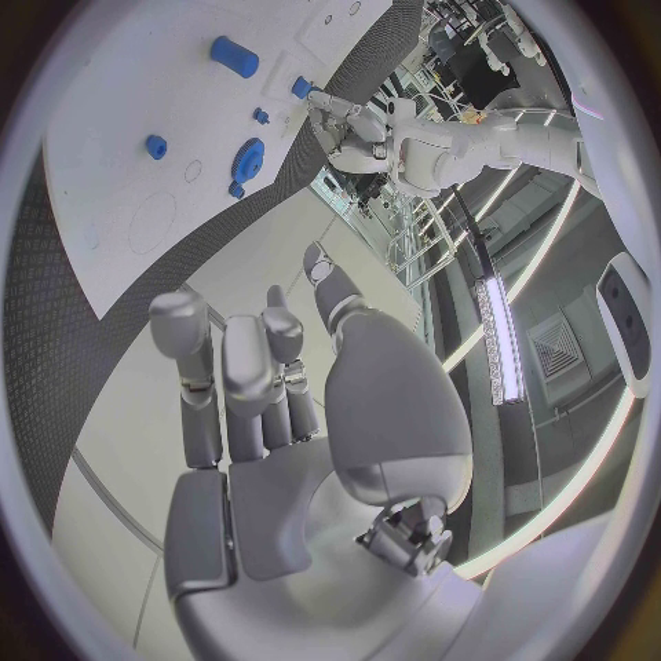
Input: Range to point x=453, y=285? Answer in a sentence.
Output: Seen from the camera, point x=453, y=285 lies at a depth of 2.14m.
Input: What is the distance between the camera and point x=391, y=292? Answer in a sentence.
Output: Seen from the camera, point x=391, y=292 lies at a depth of 1.21m.
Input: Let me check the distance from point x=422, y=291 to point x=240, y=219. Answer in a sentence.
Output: Measured in 3D, the distance from point x=422, y=291 to point x=240, y=219 is 2.51m.
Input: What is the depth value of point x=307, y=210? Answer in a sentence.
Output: The distance from the camera to point x=307, y=210 is 1.00m.
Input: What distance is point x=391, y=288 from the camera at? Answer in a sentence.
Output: From the lens, point x=391, y=288 is about 1.21m away.
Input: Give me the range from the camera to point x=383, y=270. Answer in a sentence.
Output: The range from the camera to point x=383, y=270 is 1.18m.
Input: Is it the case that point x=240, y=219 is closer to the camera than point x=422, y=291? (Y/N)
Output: Y
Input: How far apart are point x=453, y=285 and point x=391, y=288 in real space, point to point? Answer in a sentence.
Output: The real-world distance between point x=453, y=285 and point x=391, y=288 is approximately 1.63m.
